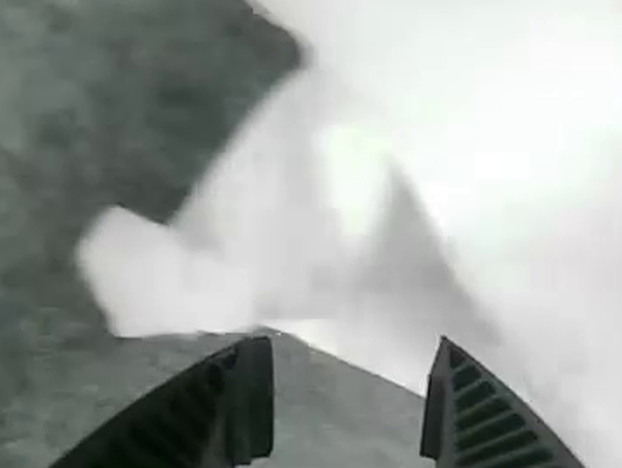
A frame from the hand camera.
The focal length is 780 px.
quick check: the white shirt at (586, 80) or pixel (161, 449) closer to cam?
pixel (161, 449)
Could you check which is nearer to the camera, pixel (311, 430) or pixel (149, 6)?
pixel (149, 6)
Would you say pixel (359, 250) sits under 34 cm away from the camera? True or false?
True.
